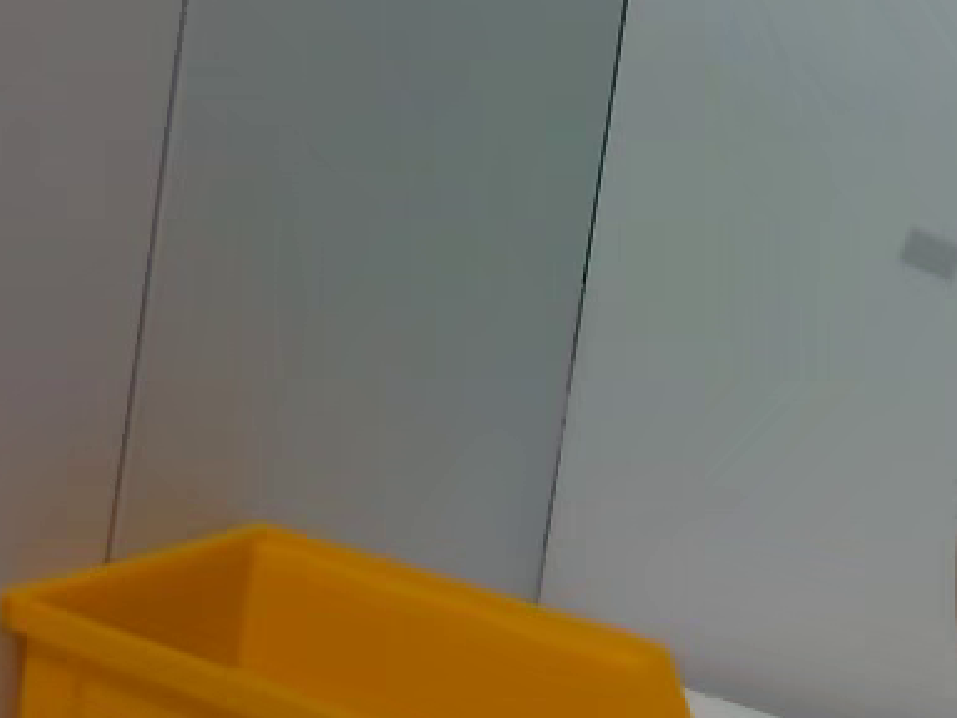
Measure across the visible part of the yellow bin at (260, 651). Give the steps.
Actual size ≈ 21.8 cm
Edges: (26, 651), (664, 651)
Apparent size = 664 - 26 = 638 px
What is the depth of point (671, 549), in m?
0.920
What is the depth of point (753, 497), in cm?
90.1
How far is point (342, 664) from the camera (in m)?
0.598
